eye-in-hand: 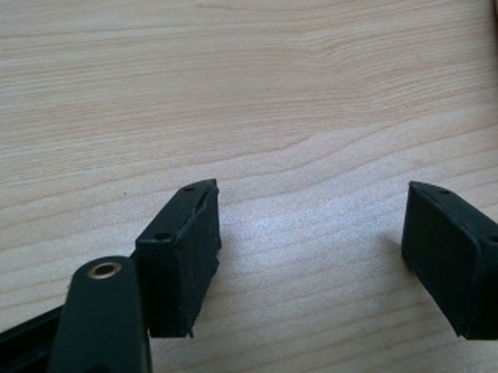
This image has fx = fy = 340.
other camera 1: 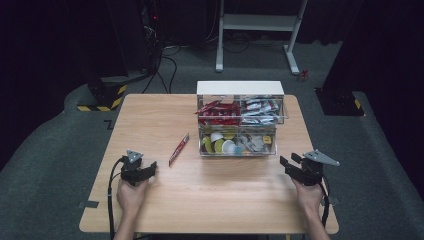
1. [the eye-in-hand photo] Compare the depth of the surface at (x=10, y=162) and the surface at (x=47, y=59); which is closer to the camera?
surface at (x=10, y=162)
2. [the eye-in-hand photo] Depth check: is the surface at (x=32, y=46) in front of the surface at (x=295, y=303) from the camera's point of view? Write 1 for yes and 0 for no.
0
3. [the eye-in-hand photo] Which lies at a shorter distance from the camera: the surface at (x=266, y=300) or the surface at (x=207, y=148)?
surface at (x=266, y=300)
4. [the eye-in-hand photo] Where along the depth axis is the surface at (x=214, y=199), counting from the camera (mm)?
91
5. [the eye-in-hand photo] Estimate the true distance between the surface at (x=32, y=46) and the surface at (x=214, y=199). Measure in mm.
140
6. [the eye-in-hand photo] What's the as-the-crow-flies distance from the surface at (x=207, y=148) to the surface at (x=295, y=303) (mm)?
66
